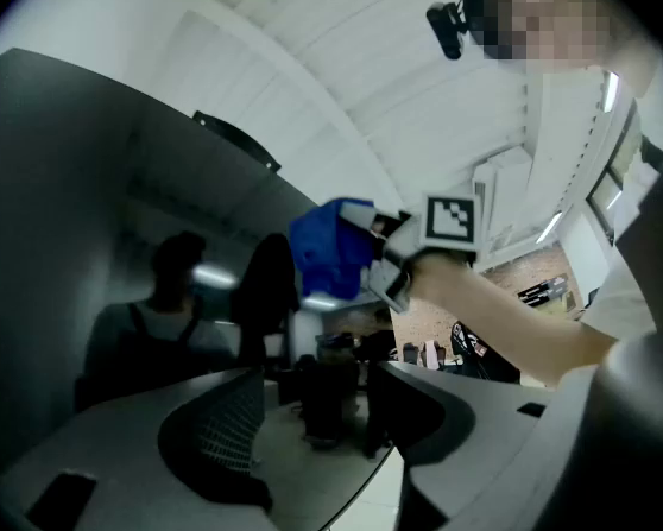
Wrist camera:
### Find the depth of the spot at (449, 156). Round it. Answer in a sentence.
The depth is 1.5 meters.

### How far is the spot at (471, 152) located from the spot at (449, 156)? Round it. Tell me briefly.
Somewhere around 0.3 meters.

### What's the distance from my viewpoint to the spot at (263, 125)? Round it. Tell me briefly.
1.1 meters from the camera.

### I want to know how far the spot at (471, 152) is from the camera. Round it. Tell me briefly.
Depth: 1.5 meters.

